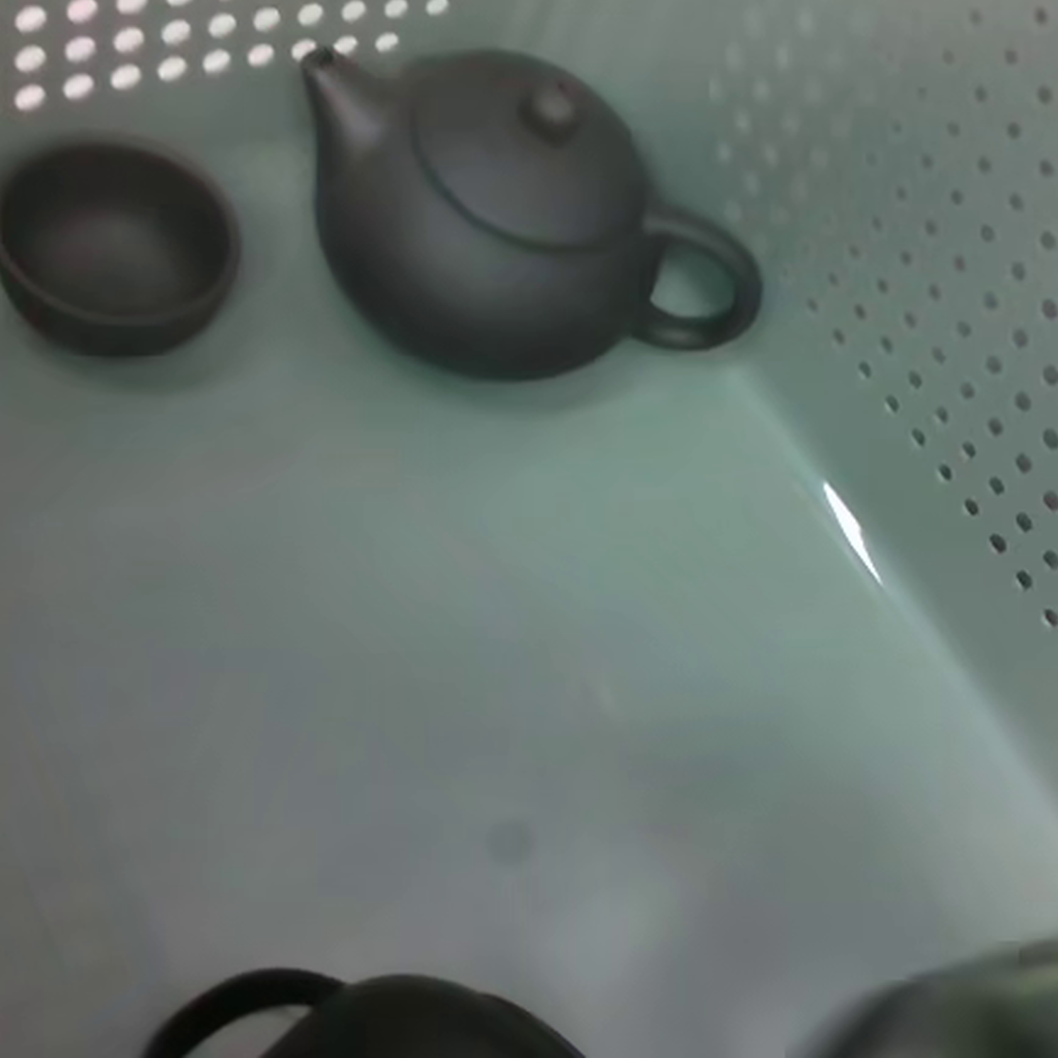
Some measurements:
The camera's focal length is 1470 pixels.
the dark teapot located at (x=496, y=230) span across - 0.089 m
